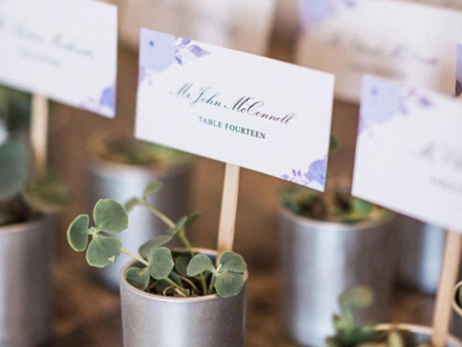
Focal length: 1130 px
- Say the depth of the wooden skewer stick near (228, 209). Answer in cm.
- 51.6 cm
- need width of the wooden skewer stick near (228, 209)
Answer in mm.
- 7 mm
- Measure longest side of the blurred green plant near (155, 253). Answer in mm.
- 79 mm
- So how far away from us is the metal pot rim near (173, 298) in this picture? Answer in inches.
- 18.9 in
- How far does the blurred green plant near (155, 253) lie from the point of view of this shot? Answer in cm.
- 49.2 cm
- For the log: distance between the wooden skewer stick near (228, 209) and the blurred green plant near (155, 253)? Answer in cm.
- 4.4 cm
